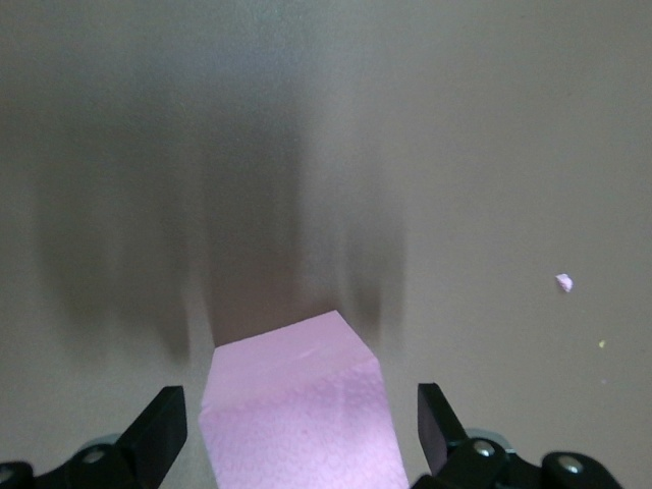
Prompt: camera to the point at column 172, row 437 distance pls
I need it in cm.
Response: Somewhere near 13.7 cm.

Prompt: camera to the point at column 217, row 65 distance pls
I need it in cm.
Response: Somewhere near 17.0 cm.

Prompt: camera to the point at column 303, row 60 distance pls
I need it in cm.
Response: Somewhere near 17.8 cm.

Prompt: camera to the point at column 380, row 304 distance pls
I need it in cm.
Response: Somewhere near 19.5 cm.

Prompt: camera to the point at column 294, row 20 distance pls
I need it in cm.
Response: Somewhere near 17.6 cm.

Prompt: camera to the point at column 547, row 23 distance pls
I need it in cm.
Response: Somewhere near 20.3 cm.

